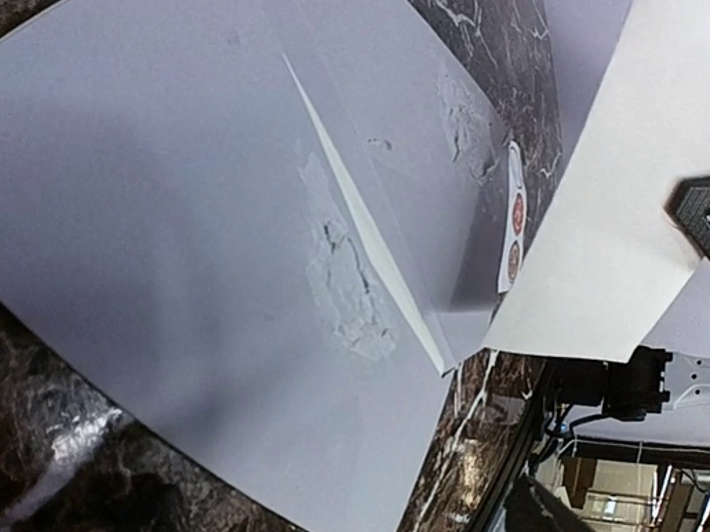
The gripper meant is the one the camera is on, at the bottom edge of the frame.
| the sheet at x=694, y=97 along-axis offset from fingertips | 6.9 centimeters |
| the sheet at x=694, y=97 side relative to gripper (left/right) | right |
